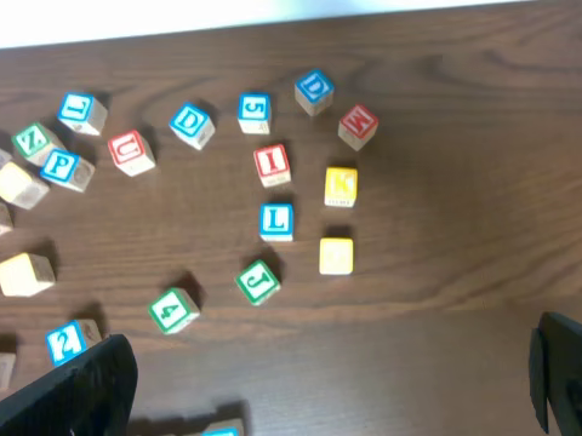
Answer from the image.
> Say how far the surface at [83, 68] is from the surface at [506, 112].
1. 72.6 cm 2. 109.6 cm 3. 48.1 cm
3
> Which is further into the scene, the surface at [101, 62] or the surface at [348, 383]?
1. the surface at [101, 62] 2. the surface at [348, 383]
1
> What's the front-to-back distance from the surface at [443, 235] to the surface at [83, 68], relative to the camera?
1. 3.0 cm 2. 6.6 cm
2
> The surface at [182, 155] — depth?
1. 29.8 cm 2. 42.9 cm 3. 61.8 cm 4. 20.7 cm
2
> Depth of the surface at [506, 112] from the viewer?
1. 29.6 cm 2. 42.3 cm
2
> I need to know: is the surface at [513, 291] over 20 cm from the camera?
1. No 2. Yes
2
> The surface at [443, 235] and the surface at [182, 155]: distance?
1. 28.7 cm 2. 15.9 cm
1
